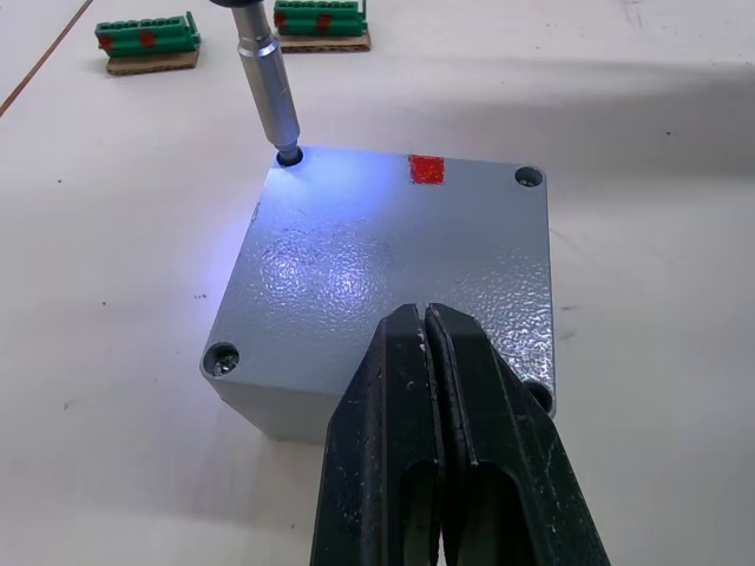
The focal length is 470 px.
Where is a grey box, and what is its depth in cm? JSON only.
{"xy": [358, 235], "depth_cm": 11.4}
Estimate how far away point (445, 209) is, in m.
0.12
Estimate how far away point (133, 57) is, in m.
0.23
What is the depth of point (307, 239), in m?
0.11
